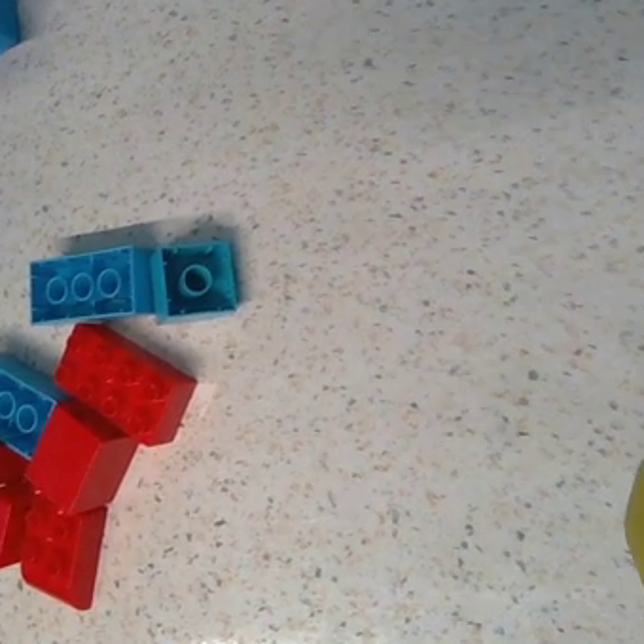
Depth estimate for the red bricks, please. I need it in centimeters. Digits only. 33.1
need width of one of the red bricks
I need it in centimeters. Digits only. 4.2
